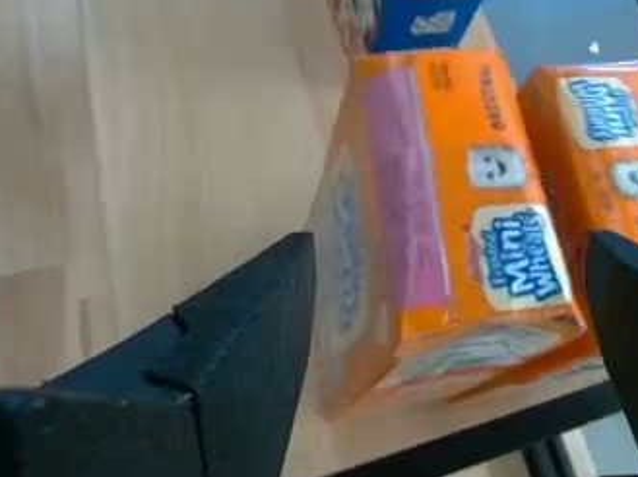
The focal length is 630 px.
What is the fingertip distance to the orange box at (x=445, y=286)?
19 millimetres
